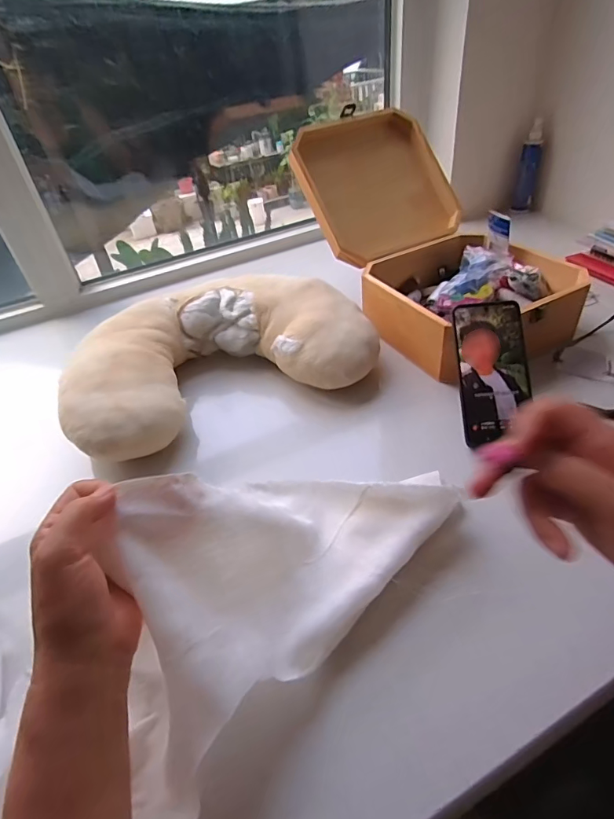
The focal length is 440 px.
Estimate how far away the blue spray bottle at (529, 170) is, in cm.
97.6
